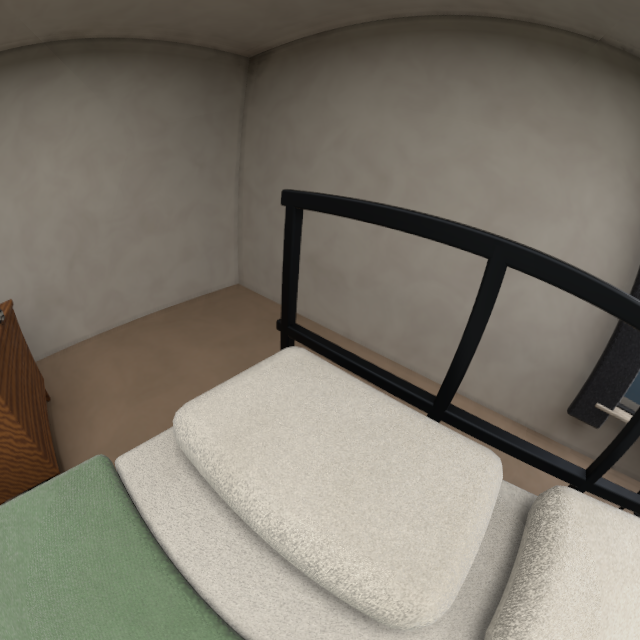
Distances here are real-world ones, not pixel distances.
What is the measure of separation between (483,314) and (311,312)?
81.64 inches

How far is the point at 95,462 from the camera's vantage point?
45.8cm

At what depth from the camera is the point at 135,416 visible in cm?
138.6

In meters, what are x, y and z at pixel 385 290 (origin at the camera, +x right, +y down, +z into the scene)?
(0.489, -0.220, 2.014)

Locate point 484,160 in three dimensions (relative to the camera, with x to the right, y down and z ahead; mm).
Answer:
(969, -940, 1235)

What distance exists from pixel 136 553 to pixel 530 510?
0.877m

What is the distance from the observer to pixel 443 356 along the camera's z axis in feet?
6.135

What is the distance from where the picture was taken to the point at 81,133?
1.216m

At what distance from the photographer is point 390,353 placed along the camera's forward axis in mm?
2173

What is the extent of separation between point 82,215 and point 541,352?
139.07 inches

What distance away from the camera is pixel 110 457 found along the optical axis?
109.4cm

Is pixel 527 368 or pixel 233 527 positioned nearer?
pixel 233 527

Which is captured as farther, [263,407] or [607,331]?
[607,331]

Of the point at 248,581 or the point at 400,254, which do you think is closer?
the point at 248,581

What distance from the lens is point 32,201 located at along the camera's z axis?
44.53 inches

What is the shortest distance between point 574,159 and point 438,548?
183.3 cm

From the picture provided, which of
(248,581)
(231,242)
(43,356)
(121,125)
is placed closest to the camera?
(248,581)

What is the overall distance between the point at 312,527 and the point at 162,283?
2699 millimetres

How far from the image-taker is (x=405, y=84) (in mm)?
1301

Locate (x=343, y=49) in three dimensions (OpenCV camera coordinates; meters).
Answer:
(0.182, -2.094, 1.400)

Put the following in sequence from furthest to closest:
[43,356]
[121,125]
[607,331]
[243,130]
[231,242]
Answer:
[231,242], [243,130], [43,356], [121,125], [607,331]

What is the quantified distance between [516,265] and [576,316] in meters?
1.294

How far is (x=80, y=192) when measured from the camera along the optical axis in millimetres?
1451
